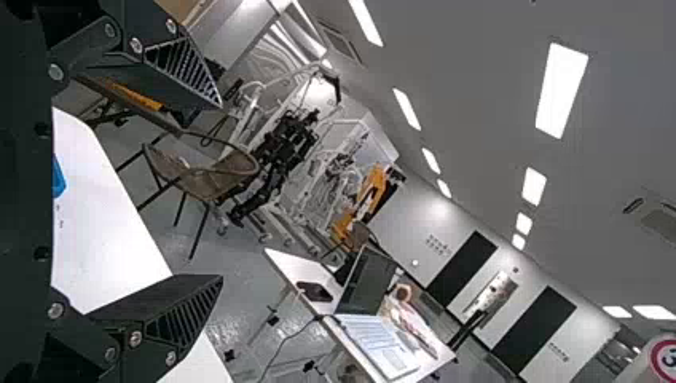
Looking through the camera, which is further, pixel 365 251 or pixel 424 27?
pixel 424 27

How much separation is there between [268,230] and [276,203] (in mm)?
940

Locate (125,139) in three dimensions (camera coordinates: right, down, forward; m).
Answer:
(-2.059, -0.474, 3.243)

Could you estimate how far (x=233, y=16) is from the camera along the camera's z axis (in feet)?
17.285

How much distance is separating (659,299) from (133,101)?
22.220 feet

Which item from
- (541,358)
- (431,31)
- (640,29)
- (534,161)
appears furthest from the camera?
(541,358)

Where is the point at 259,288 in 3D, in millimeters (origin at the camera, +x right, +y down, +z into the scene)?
(-648, 754, 2656)

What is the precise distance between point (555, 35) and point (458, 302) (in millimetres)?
6195

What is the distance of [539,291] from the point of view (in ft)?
24.216

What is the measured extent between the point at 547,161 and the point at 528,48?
1.737m

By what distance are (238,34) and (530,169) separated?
4583mm

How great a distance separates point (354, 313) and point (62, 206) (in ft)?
2.975

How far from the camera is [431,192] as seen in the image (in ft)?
25.886

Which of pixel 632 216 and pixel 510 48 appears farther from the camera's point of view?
pixel 632 216

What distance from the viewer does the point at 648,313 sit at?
222.94 inches

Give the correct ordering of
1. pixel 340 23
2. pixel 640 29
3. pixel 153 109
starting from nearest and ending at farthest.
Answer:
pixel 153 109
pixel 640 29
pixel 340 23

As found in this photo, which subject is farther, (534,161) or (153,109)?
(534,161)

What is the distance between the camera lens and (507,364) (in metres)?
7.188

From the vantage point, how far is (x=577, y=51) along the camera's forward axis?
2.244 m

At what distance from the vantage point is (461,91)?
156.79 inches

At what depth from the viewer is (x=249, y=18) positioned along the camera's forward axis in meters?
5.248

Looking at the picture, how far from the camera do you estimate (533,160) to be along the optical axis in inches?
163.40

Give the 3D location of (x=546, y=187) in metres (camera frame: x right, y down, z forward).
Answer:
(2.671, -0.032, 4.538)
